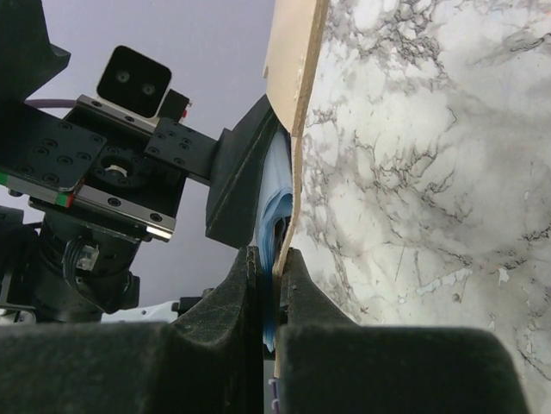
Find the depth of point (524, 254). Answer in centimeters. 18.3 centimeters
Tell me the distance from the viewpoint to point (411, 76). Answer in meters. 0.305 meters
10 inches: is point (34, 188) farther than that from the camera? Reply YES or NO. NO
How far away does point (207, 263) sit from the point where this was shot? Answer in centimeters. 75.4 centimeters
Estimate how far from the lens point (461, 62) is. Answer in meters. 0.248 meters
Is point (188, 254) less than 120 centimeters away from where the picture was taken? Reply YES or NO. YES
